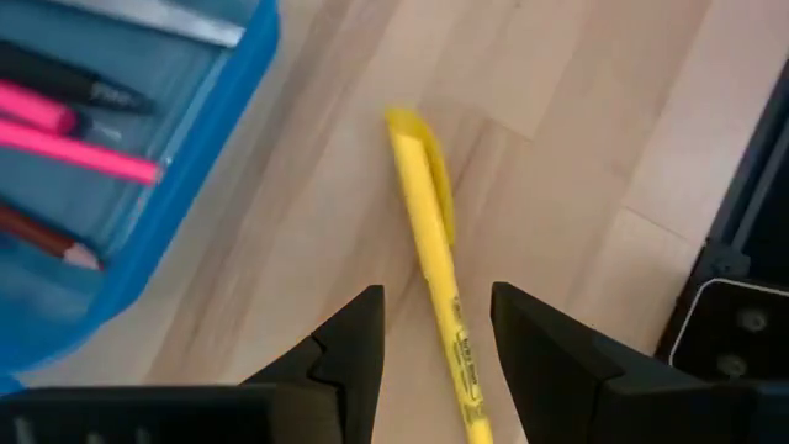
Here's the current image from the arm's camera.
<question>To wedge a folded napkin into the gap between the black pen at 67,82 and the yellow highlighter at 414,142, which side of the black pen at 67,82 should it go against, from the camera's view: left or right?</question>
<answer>right</answer>
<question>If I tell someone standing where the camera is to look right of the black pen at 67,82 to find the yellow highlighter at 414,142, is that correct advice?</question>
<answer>yes</answer>
